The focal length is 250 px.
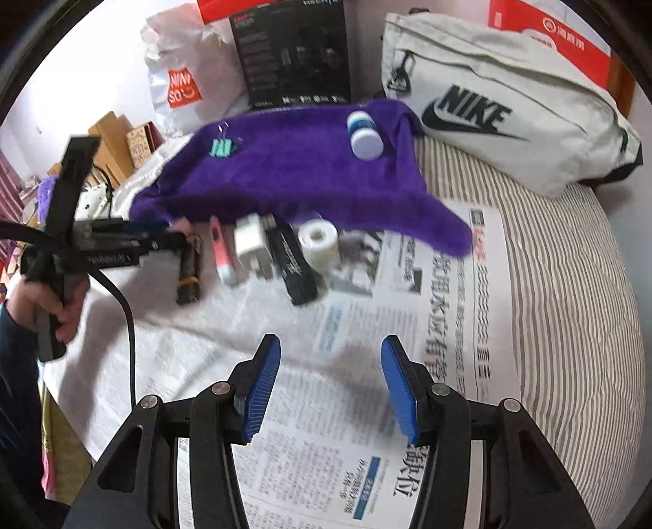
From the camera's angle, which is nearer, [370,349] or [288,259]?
[370,349]

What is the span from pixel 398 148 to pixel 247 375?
0.27 metres

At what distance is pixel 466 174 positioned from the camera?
0.839ft

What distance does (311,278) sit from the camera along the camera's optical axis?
0.624 ft

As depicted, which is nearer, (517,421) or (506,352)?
(517,421)

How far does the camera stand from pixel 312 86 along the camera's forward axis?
0.36 metres

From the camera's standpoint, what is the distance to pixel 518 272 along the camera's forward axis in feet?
0.59

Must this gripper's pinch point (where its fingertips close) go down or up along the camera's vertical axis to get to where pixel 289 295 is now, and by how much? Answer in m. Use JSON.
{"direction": "up", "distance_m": 0.022}

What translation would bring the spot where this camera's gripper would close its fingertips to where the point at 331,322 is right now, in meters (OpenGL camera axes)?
(-0.002, 0.004, -0.048)

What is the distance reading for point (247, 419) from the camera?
64mm

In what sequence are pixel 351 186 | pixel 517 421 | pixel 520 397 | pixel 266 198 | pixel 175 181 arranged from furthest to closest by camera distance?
pixel 175 181, pixel 351 186, pixel 266 198, pixel 520 397, pixel 517 421

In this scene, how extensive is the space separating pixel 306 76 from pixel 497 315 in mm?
463

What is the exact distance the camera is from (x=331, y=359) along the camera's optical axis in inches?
6.37

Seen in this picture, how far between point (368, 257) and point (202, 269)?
0.507 ft

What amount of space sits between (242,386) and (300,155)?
0.29 meters

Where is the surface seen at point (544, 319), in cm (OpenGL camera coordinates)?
(18.3, -3.7, -15.6)

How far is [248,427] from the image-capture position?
0.205 ft

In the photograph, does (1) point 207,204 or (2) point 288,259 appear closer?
(2) point 288,259

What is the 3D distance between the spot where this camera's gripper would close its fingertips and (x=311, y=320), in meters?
0.05

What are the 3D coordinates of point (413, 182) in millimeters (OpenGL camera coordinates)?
(69, 79, -193)

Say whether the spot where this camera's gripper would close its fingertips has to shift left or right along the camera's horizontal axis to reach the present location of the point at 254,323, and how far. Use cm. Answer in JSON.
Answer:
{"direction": "left", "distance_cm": 5.9}

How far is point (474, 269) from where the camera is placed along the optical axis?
0.602ft

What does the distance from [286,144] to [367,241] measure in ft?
0.67

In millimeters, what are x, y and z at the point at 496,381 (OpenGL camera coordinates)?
(115, -74, -137)

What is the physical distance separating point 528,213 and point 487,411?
260 mm

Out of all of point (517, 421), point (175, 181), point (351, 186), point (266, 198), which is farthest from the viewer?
point (175, 181)

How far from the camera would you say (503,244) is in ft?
0.62
